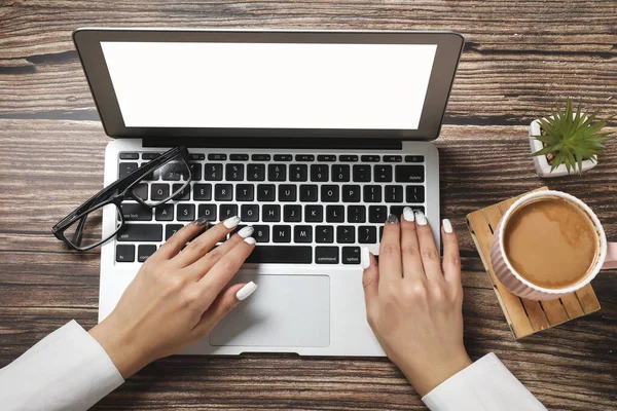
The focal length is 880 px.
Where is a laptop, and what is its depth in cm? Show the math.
Pixel: (274, 161)
Endpoints: (95, 100), (437, 217)
Apparent size = √((437 - 95)² + (217 - 100)²) = 361 px
Real size ≈ 31.6 cm
Distance = focal length · real size / apparent size = 880 · 31.6 / 361 = 77.0 cm
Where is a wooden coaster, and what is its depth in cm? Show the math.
Pixel: (515, 304)
Endpoints: (469, 214), (558, 324)
Apparent size = √((558 - 469)² + (324 - 214)²) = 141 px
Real size ≈ 12.3 cm
Distance = focal length · real size / apparent size = 880 · 12.3 / 141 = 76.8 cm
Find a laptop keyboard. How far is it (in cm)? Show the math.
Pixel: (277, 201)
Endpoints: (122, 211), (422, 195)
Apparent size = √((422 - 122)² + (211 - 195)²) = 300 px
Real size ≈ 26.4 cm
Distance = focal length · real size / apparent size = 880 · 26.4 / 300 = 77.4 cm
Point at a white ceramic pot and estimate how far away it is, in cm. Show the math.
Pixel: (544, 161)
Endpoints: (530, 143), (585, 171)
Apparent size = √((585 - 530)² + (171 - 143)²) = 62 px
Real size ≈ 5.5 cm
Distance = focal length · real size / apparent size = 880 · 5.5 / 62 = 78.1 cm
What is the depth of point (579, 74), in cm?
81.4
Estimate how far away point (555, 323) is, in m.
0.759
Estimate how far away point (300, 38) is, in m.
0.671
